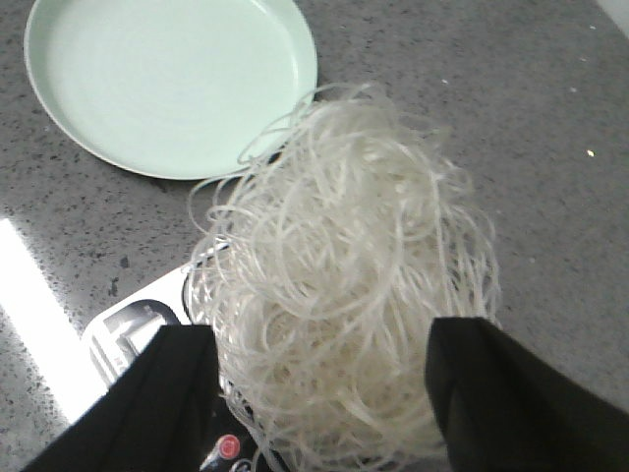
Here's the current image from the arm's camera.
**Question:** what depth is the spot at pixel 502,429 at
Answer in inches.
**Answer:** 3.0 in

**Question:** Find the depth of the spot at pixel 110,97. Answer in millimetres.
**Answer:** 320 mm

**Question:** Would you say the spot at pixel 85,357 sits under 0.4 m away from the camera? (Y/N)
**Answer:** Y

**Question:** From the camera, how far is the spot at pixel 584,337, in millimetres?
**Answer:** 360 mm

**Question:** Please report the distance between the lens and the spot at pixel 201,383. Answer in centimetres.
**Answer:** 10.7 cm

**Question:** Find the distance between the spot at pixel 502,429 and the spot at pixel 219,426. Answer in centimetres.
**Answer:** 21.8 cm

